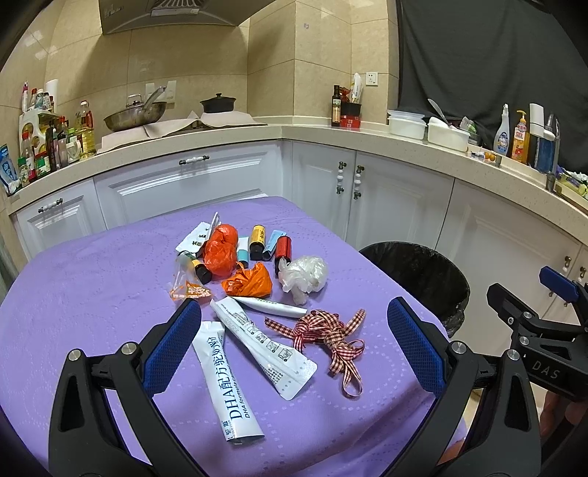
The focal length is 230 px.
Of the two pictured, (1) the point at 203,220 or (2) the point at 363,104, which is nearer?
(1) the point at 203,220

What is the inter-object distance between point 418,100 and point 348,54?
0.52 meters

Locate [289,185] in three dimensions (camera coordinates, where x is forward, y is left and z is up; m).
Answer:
(1.030, 0.031, 0.241)

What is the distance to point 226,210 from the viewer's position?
494 mm

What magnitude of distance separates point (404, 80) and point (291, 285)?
1334 millimetres

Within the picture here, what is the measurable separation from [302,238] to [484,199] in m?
0.47

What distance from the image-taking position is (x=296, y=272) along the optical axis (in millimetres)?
248

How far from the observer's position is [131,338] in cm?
19.1

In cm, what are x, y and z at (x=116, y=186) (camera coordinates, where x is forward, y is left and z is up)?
(58.8, 61.9, 17.5)

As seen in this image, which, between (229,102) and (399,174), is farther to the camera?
(229,102)

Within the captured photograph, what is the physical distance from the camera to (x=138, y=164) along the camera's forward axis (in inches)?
24.14

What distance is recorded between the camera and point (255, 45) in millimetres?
1026

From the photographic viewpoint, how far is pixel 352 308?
0.26 m

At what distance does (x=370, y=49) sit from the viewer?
932 millimetres

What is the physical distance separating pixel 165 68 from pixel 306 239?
1.30 meters

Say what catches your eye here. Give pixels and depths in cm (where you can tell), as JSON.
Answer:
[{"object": "purple tablecloth", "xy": [81, 279]}, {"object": "tangled red-and-white gingham ribbon", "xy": [327, 334], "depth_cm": 20.2}, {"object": "crinkled orange plastic bag", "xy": [250, 283], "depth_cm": 25.8}]

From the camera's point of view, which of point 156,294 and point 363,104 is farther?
point 363,104

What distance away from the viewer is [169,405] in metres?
0.14
